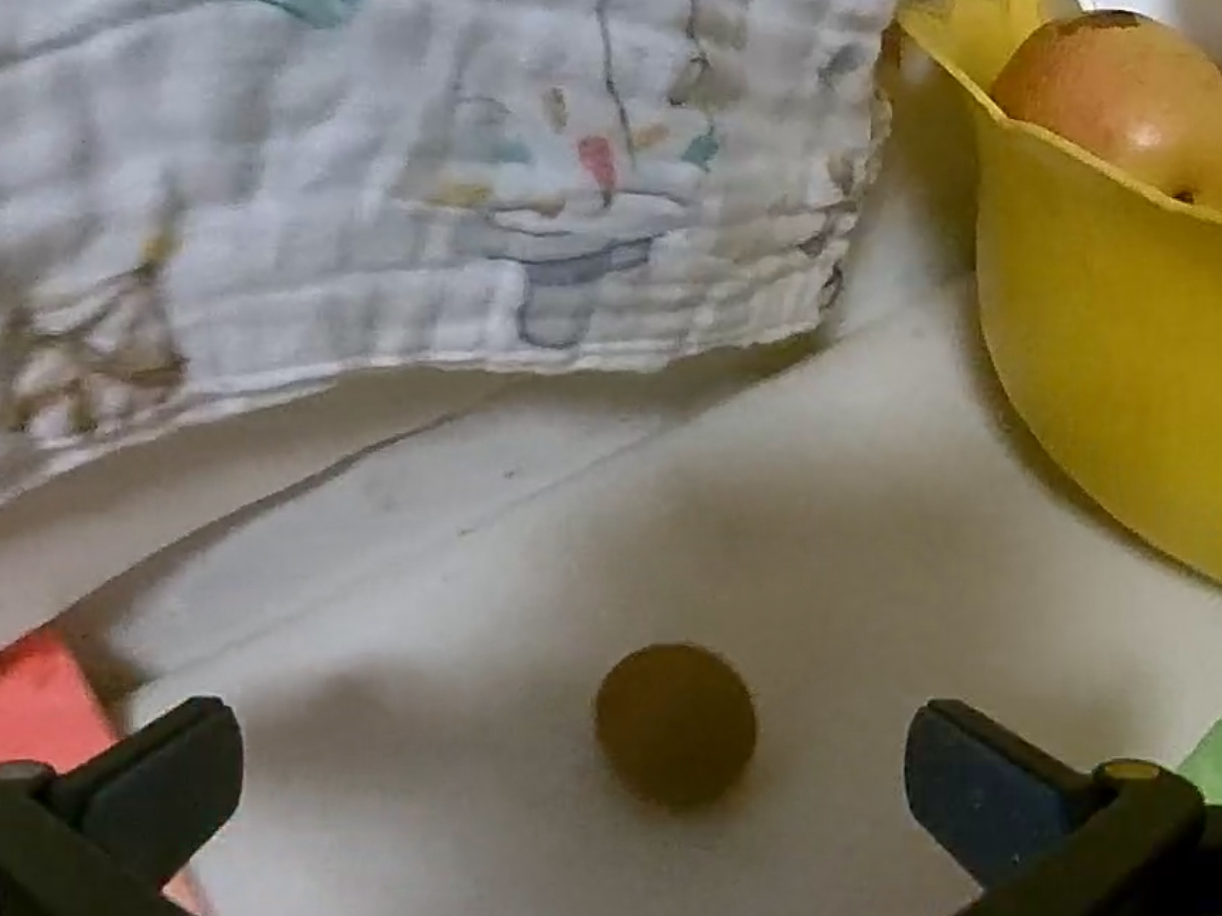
The width across the small round brown fruit at [677, 726] works out to 0.028 m.
The small round brown fruit at [677, 726] lies at roughly 0.176 m from the camera.
